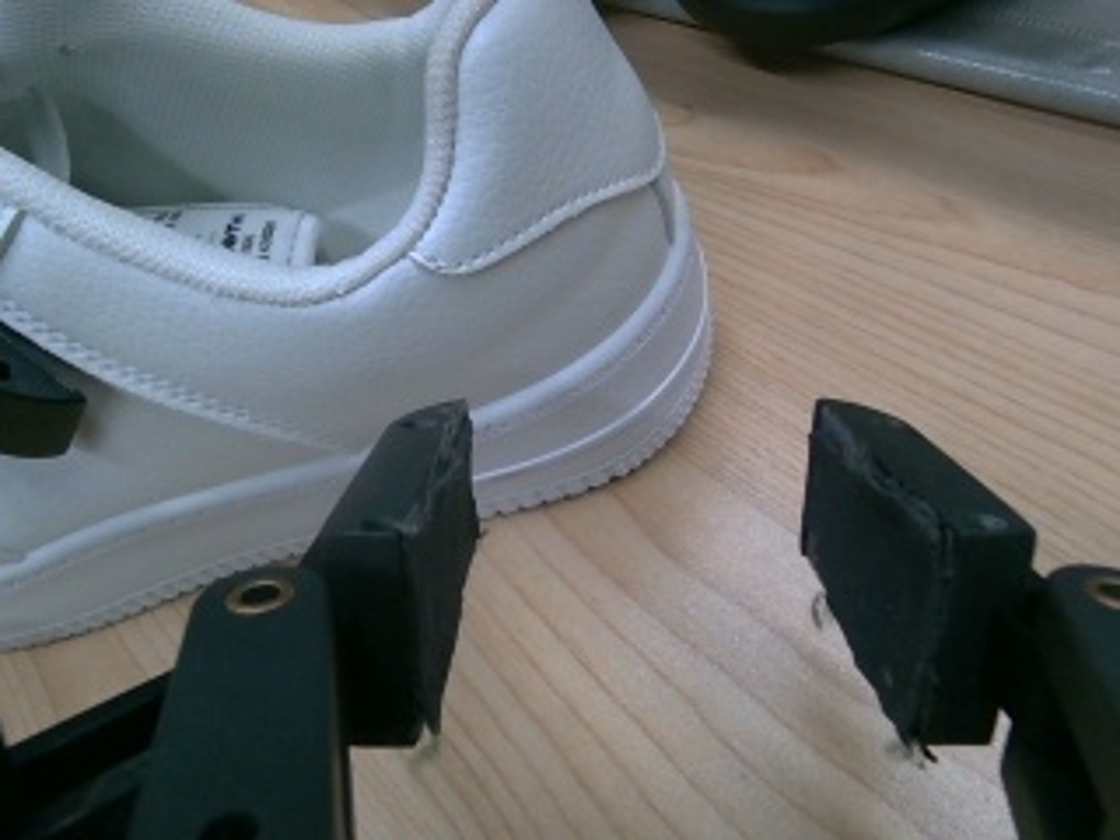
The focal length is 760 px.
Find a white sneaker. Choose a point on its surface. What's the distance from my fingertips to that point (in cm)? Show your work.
Where the fingertips would meet: at (639, 463), depth ≈ 11.2 cm
White sneaker: at (470, 267), depth ≈ 11.9 cm
Ahead = object depth − fingertip depth = 11.9 − 11.2 = 0.7 cm
Right of the fingertips ≈ -2.6 cm
Down from the fingertips ≈ -3.0 cm
Distance = √(ahead² + right² + down²) = √(0.7² + (-2.6)² + (-3.0)²) = 4.0 cm
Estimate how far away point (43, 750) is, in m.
0.06
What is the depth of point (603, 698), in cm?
14.6
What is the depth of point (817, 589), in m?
0.15
